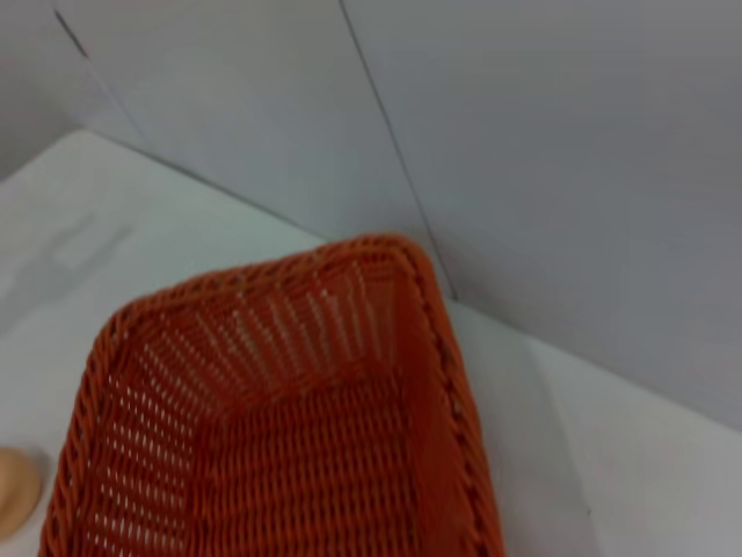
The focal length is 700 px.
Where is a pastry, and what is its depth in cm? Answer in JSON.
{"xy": [17, 491], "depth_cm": 45.2}
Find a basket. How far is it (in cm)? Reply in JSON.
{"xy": [291, 454], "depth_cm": 42.3}
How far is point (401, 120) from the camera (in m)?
0.360
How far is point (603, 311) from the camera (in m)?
0.361
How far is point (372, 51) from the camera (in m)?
0.335
